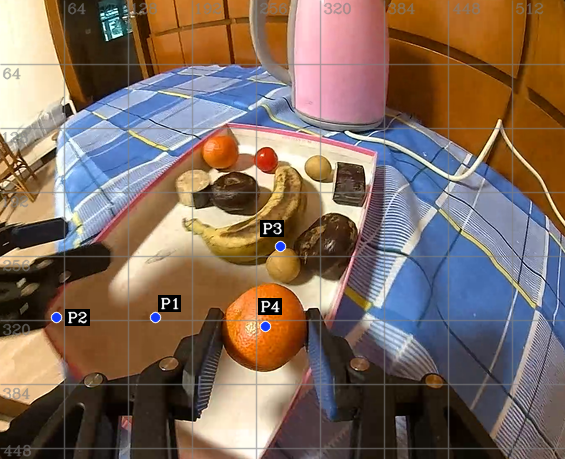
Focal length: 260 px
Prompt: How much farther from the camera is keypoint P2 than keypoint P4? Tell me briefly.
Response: 1.6 inches, approximately.

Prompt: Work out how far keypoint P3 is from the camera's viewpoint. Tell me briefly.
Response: Approximately 7.5 inches.

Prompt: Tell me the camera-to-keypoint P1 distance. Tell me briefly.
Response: I'd say 6.3 inches.

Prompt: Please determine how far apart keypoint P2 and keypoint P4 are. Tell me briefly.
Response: ~7.1 inches

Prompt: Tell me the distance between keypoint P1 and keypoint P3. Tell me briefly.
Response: About 4.2 inches apart.

